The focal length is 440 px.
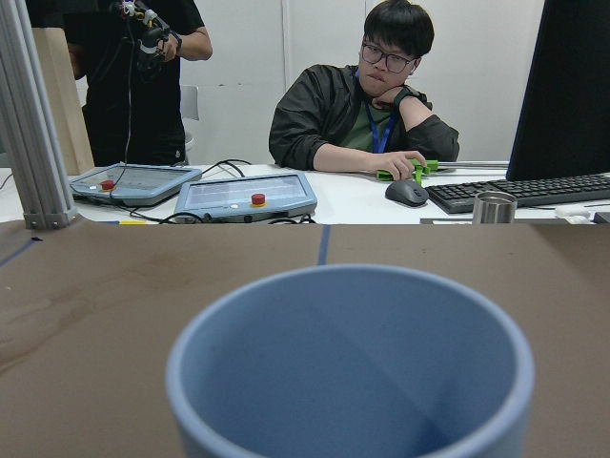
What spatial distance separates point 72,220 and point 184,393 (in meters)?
0.611

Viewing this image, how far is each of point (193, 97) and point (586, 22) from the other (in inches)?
60.73

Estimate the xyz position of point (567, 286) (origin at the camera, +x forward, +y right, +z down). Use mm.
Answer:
(456, 271, 61)

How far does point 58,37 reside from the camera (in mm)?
1190

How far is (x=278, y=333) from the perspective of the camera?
15.2 cm

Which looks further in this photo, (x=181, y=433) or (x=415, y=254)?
(x=415, y=254)

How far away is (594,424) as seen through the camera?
29.7cm

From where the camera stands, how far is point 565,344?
373 mm

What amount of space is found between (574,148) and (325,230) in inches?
15.77

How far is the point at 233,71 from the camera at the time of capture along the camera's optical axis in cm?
239.9

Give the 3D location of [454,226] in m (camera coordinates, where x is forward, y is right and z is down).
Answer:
(0.604, 0.203, -0.001)

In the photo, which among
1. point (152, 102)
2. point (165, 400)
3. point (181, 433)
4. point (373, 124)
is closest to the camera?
point (181, 433)

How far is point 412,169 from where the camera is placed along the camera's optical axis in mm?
1100

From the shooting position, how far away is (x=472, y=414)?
13.4 centimetres

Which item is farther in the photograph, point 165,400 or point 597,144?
point 597,144

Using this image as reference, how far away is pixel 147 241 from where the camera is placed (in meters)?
0.594

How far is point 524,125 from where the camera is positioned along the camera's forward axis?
624mm

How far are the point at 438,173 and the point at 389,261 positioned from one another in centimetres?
71.2

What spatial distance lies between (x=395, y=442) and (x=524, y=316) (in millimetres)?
308

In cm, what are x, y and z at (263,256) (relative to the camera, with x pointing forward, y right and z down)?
(54.4, -5.3, 3.5)

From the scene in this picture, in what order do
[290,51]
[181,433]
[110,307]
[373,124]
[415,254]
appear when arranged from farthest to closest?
[290,51], [373,124], [415,254], [110,307], [181,433]

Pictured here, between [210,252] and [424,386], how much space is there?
1.448ft

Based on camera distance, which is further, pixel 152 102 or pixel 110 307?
pixel 152 102
